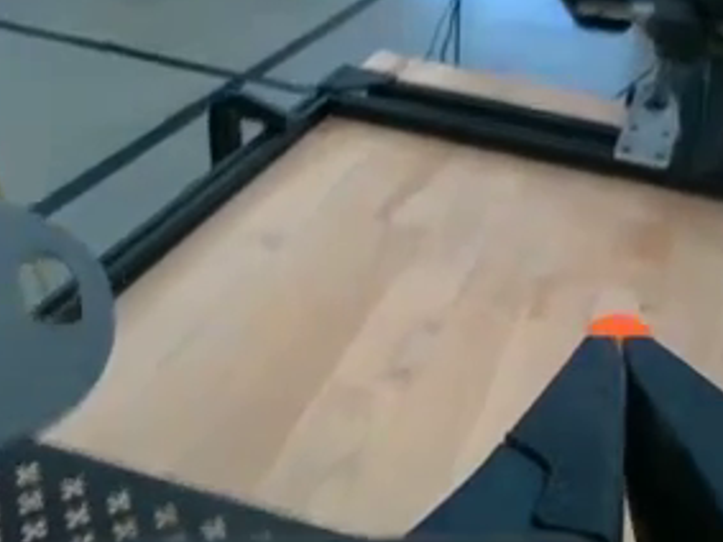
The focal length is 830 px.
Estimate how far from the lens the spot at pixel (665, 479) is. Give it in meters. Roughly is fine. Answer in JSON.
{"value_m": 0.08}
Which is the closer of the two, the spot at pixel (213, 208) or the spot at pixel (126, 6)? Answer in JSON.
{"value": "spot at pixel (213, 208)"}
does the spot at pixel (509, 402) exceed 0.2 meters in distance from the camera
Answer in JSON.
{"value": true}
